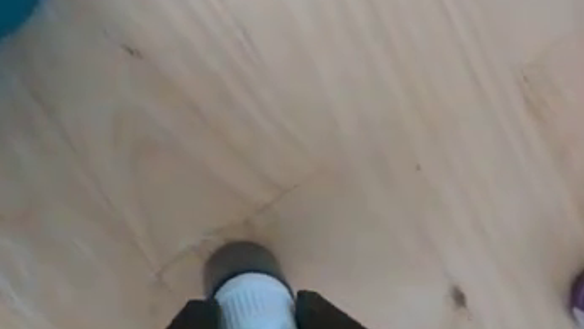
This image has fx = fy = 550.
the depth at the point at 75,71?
Its depth is about 119 millimeters.
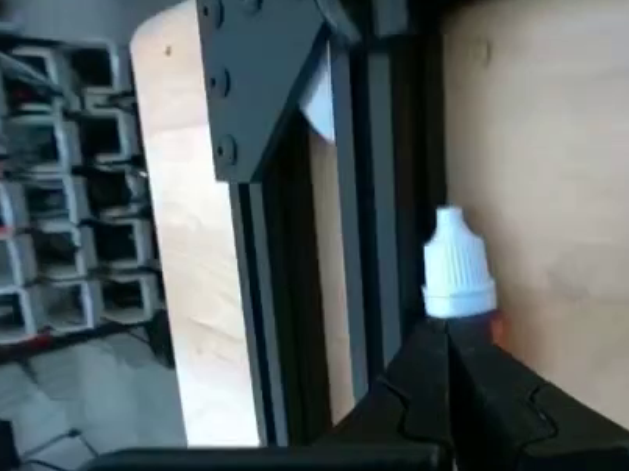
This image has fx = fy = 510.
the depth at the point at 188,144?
Its depth is about 233 millimeters.
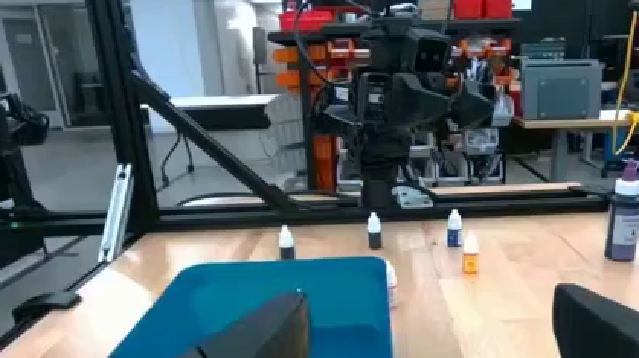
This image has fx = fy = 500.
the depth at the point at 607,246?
Its depth is about 557 millimeters.
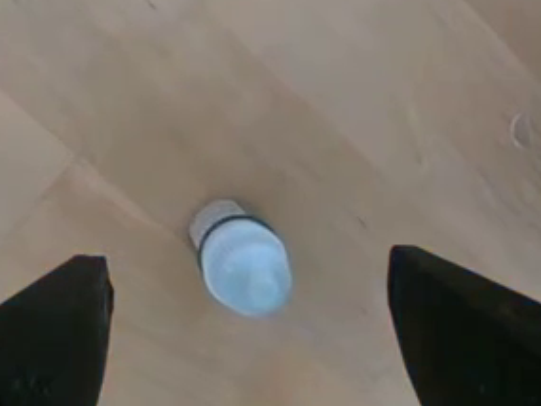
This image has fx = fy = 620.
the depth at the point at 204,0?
Its depth is about 145 millimeters.
